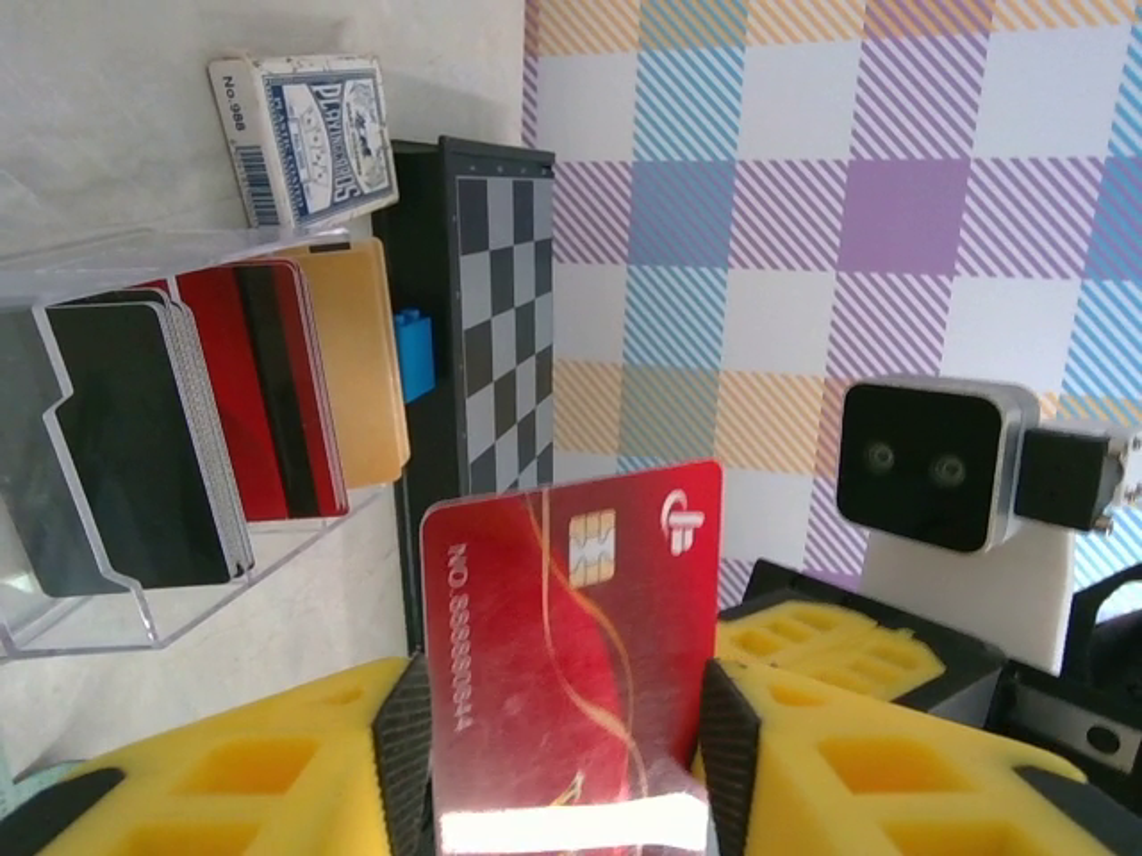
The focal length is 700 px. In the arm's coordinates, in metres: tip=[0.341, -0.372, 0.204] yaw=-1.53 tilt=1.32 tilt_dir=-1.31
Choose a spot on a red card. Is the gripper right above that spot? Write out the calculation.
Red card: pixel (575, 626)
Where the gripper would land: (524, 688)
Error right in the picture ≈ 0.006 m
Error up in the picture ≈ 0.006 m
Picture right, in the arm's axes = (cos(yaw), sin(yaw)) = (cos(-1.53), sin(-1.53)) = (0.041, -0.999)
Picture up, in the arm's axes = (-sin(yaw), cos(yaw)) = (0.999, 0.041)
Move = error right × picture right + error up × picture up = 0.006 × (0.041, -0.999) + 0.006 × (0.999, 0.041) = (0.006, -0.006) m
Target = tip + move = (0.341, -0.372) + (0.006, -0.006) = (0.347, -0.378) m
Length of the move = √(0.006² + (-0.006)²) = 0.008 m
Lined up (within 0.02 m)? 0.008 < 0.02, so yes
